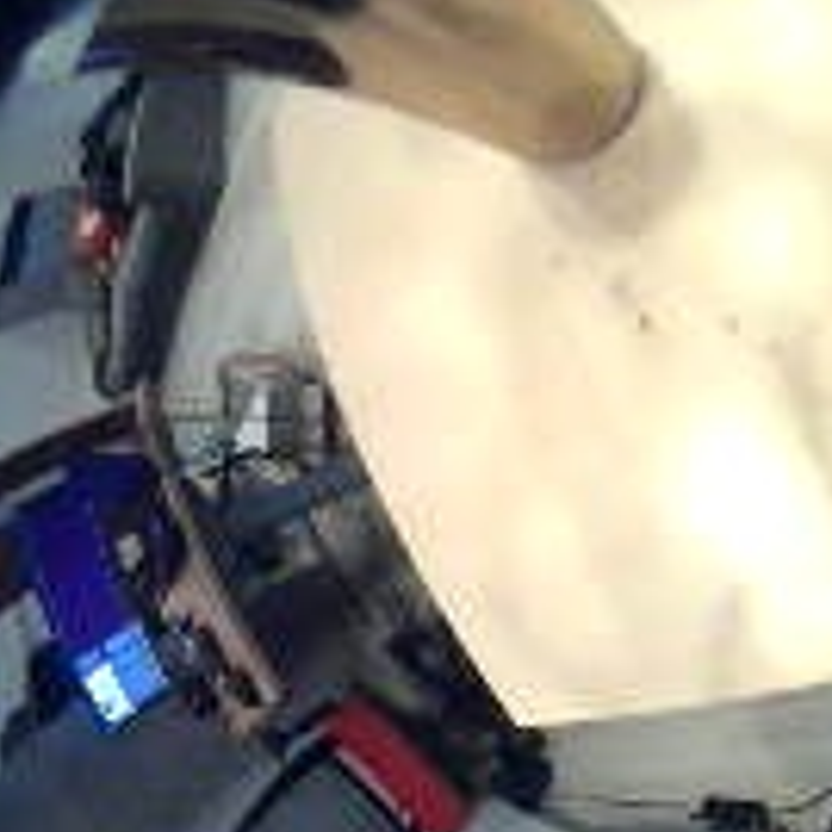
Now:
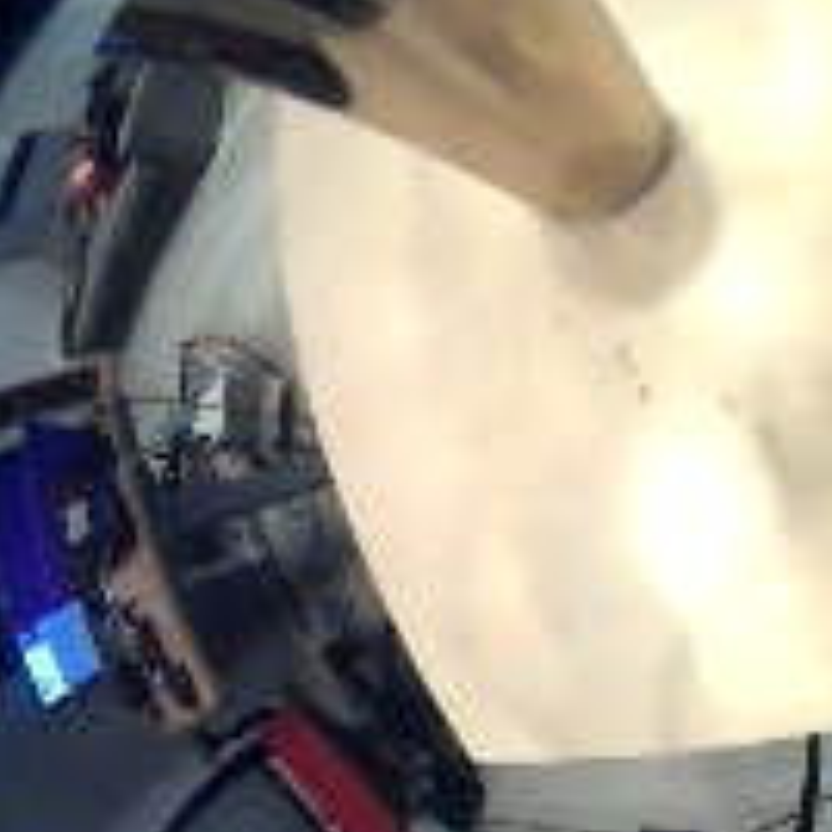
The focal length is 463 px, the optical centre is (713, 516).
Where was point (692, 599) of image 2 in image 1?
[718, 536]
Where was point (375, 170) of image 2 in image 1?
[373, 157]
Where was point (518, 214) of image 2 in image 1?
[509, 166]
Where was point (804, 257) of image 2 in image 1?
[796, 169]
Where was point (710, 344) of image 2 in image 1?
[711, 268]
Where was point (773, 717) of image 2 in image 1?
[821, 659]
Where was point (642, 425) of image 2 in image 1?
[651, 360]
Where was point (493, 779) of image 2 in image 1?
[558, 754]
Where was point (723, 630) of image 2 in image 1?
[753, 567]
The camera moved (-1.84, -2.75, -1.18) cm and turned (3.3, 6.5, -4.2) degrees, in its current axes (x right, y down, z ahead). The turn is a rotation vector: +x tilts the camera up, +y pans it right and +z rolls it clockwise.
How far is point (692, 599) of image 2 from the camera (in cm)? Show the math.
In image 1: (718, 536)
Lens distortion: small
Without the rotation = (718, 536) rotated by (-3.3, -6.5, 4.2) degrees = (663, 561)
Parallax in y = 561 - 599 = -38 px
Pixels from centre = 561 - 516 = 45 px
Depth = (focal length * move down - pixels from centre * move ahead) / parallax = (463 * (-2.75) - 45 * (-1.18)) / (-38) = (-1273.25 - (-53.1)) / (-38) = -1220.15 / (-38) = 32.1 cm
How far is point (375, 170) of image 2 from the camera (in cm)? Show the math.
In image 1: (373, 157)
Lens distortion: too large to triangulate
Depth ≈ 26.3 cm
